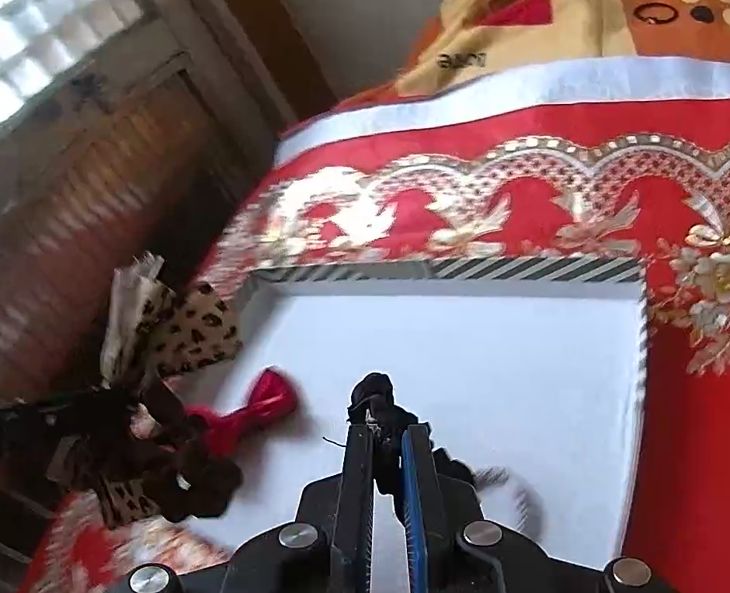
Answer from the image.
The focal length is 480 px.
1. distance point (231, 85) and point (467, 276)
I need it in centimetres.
Close to 60 centimetres.
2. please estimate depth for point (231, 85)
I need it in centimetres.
Roughly 73 centimetres.
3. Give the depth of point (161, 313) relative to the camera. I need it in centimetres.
That's 22 centimetres.
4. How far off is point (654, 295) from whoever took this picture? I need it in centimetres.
The camera is 27 centimetres from point (654, 295).
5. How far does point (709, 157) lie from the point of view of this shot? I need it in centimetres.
Roughly 30 centimetres.
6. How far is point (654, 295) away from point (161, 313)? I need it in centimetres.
~29 centimetres
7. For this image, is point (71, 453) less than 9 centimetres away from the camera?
no
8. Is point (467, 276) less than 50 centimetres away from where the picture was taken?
yes
